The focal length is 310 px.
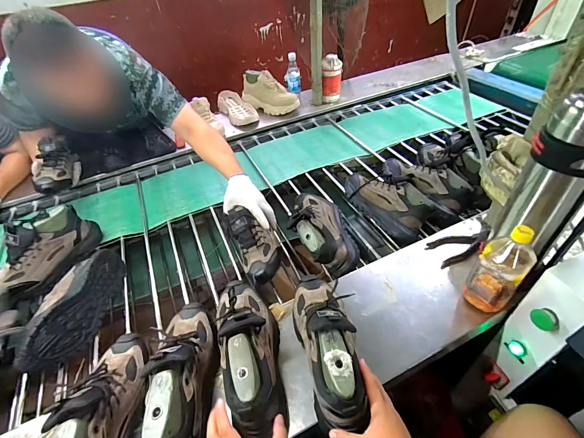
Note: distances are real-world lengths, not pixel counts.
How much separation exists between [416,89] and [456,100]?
222mm

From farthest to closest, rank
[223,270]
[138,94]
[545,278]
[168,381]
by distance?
1. [223,270]
2. [138,94]
3. [545,278]
4. [168,381]

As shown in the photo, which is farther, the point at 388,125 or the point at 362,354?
the point at 388,125

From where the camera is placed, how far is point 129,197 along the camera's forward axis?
1.189 m

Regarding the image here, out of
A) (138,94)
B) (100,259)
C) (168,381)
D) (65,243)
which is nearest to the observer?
(168,381)

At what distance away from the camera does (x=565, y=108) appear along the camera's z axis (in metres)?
0.499

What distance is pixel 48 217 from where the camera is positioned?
0.870m

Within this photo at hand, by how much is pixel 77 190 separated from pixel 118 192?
0.564 feet

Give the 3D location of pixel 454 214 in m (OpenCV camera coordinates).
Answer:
(0.462, -0.011, 0.887)

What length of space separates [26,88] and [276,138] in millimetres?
870

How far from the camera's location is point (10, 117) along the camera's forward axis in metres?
1.145

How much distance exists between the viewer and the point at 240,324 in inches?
20.41

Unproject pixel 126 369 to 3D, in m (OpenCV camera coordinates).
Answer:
(-0.297, 0.270, 0.559)

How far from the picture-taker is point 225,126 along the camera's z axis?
1.411 metres

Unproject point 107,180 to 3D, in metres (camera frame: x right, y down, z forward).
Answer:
(-0.746, -0.156, 1.259)

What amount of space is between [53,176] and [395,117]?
140.9 cm

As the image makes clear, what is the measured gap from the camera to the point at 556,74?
1.957 feet

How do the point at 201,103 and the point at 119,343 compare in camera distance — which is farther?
the point at 201,103

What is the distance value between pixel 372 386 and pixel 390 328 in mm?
203

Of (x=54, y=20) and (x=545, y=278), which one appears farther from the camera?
(x=54, y=20)

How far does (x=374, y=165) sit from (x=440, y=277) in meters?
0.619

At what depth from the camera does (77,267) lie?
805mm

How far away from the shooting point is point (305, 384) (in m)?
0.603
